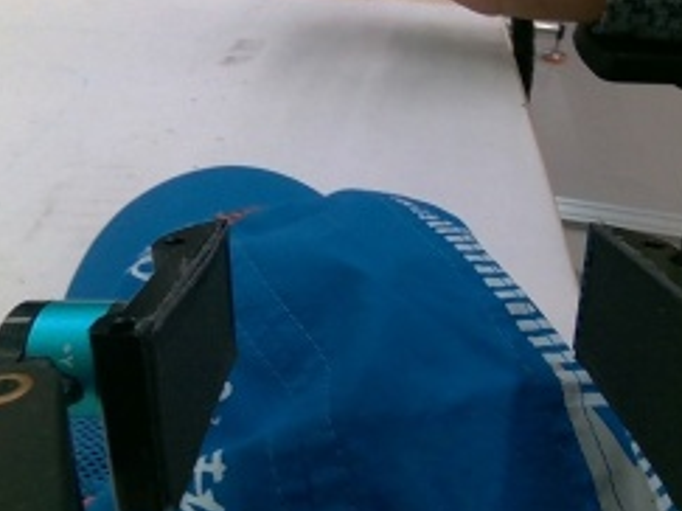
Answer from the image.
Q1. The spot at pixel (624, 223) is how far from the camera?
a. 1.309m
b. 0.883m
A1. a

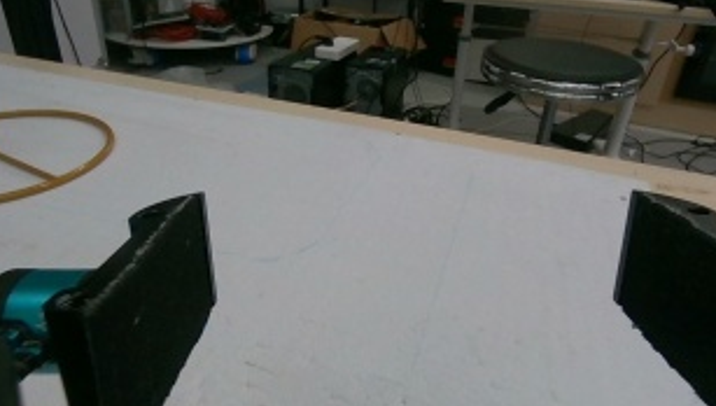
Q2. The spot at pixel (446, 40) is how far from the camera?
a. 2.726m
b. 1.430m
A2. a

